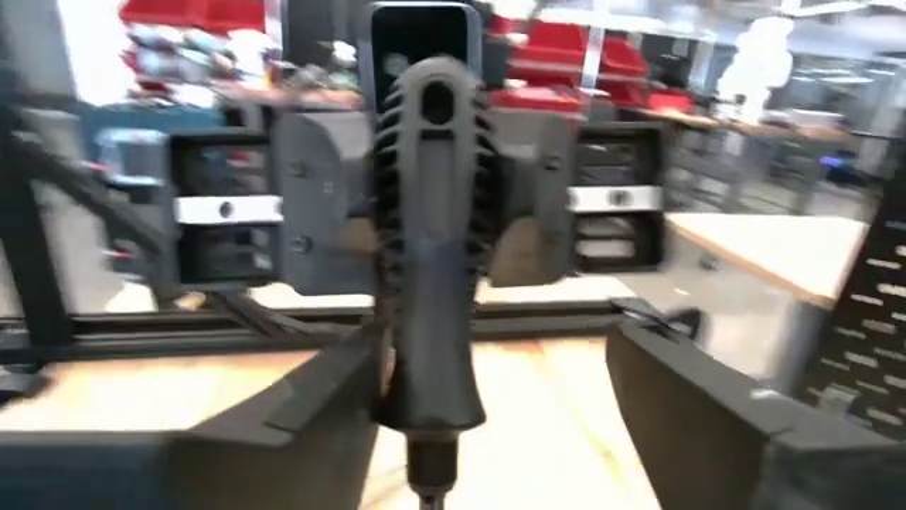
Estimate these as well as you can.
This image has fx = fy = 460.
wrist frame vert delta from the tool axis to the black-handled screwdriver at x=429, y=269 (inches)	up by 0.8
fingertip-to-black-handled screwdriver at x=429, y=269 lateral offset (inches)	left by 0.6
